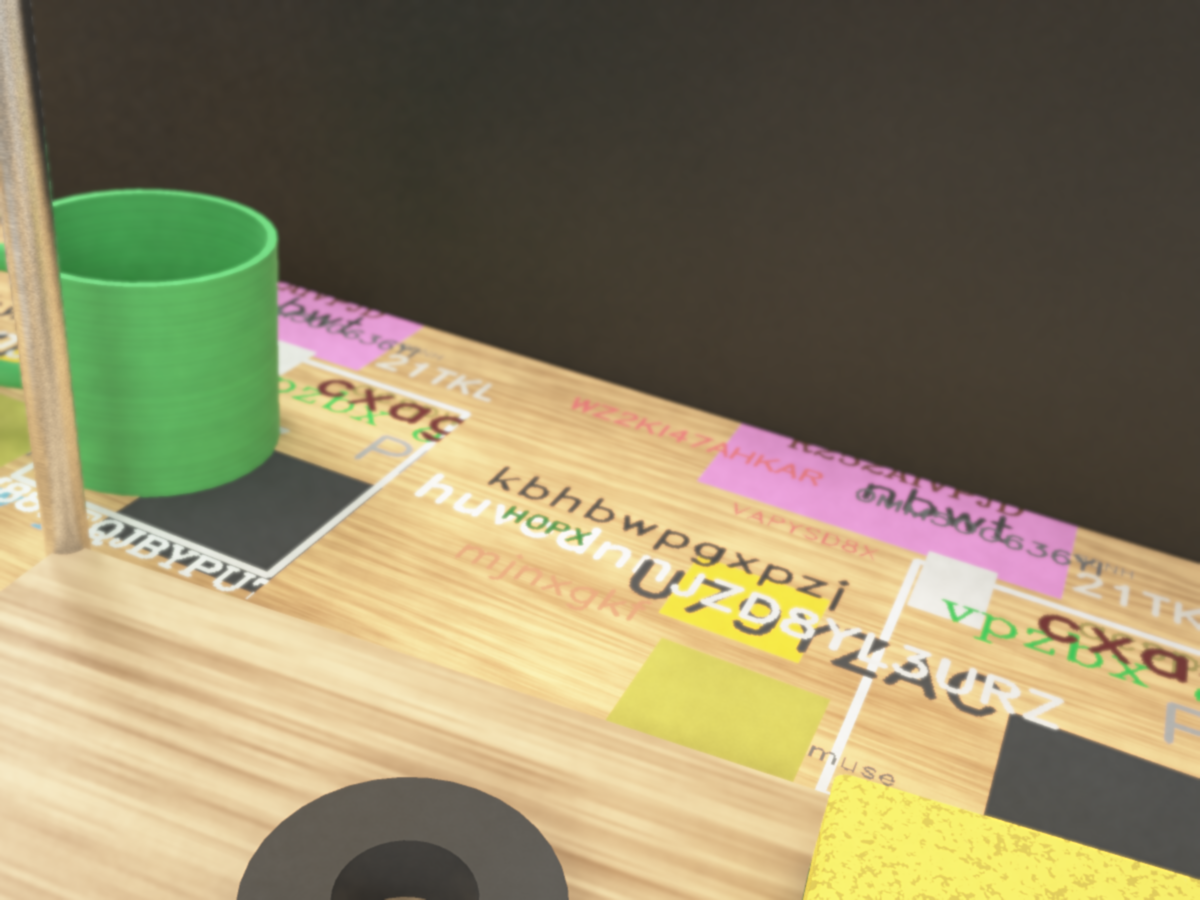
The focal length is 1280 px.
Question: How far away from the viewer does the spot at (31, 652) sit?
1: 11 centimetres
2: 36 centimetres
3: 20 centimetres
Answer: 2: 36 centimetres

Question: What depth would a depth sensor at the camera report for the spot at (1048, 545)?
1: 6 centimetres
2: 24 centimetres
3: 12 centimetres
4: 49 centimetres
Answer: 4: 49 centimetres

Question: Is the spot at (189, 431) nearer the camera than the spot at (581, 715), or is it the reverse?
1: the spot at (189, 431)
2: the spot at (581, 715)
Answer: 2: the spot at (581, 715)

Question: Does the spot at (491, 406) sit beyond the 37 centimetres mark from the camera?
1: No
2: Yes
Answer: 2: Yes

